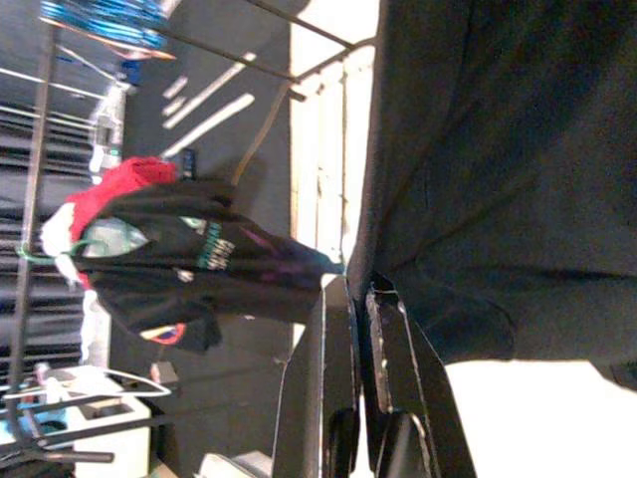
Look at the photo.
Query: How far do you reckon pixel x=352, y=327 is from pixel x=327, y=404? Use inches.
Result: 0.7 inches
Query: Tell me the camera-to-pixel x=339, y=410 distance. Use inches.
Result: 2.6 inches
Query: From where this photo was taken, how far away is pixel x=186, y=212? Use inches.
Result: 35.2 inches
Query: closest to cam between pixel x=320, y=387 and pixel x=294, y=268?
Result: pixel x=320, y=387
